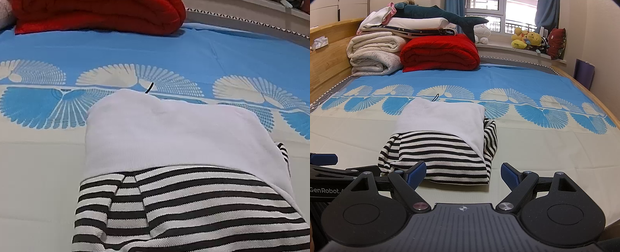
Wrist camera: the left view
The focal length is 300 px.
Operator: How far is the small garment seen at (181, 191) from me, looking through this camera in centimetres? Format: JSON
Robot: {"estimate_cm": 28.6}
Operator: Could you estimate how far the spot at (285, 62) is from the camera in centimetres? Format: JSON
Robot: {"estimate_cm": 97.0}
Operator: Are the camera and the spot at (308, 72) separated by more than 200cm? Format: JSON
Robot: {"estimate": false}
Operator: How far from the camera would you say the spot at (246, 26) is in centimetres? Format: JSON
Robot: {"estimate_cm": 131.9}
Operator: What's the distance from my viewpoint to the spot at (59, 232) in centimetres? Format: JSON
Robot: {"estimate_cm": 31.1}
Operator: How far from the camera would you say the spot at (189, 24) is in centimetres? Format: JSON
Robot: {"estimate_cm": 113.0}
